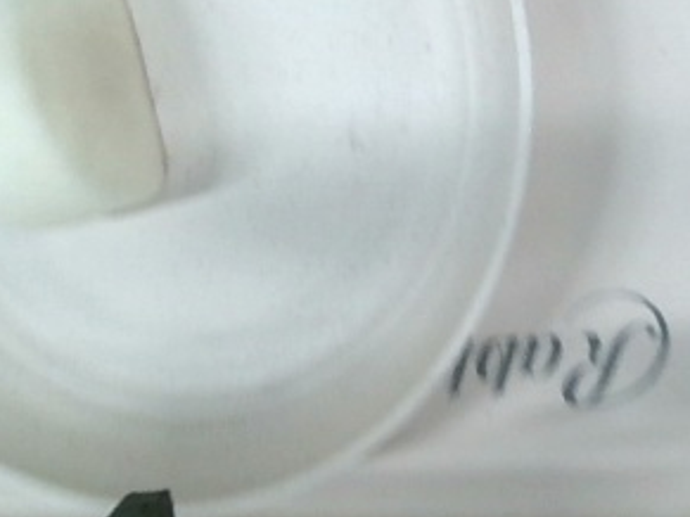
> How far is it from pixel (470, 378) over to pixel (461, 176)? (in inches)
From pixel (470, 378) to pixel (461, 176) it is 1.9 inches.
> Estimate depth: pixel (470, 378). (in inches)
From the lens, pixel (470, 378) is about 8.6 inches away.
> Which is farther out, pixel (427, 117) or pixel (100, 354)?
Checking pixel (427, 117) against pixel (100, 354), the farther from the camera turns out to be pixel (100, 354).
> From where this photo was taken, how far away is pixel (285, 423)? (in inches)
The camera depth at pixel (285, 423) is 9.3 inches.
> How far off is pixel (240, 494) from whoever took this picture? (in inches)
The depth of pixel (240, 494) is 9.6 inches.
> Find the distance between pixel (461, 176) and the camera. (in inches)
From the lens, pixel (461, 176) is about 8.3 inches away.
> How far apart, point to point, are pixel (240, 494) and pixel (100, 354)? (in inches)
The Euclidean distance from pixel (240, 494) to pixel (100, 354) measures 2.0 inches.
